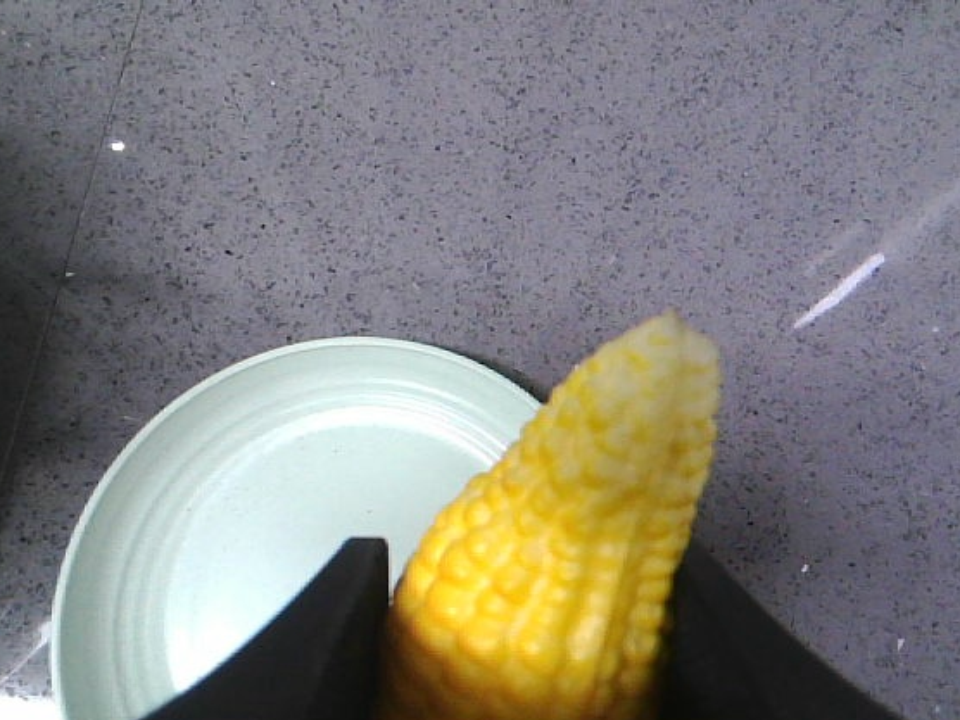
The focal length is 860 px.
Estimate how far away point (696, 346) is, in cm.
10.0
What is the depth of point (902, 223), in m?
0.394
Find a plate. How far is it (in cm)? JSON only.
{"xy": [233, 520], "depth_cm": 32.1}
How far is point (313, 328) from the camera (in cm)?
35.1
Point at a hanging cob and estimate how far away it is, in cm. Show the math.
Location: (551, 537)
Edges: (417, 552), (669, 602)
Size in pixels = sqrt((669 - 417)**2 + (602 - 552)**2) = 257 px
Actual size ~ 3.1 cm
Distance = focal length * actual size / size in pixels = 860 * 3.1 / 257 = 10.4 cm
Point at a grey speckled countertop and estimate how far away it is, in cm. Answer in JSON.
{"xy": [492, 173], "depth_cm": 37.8}
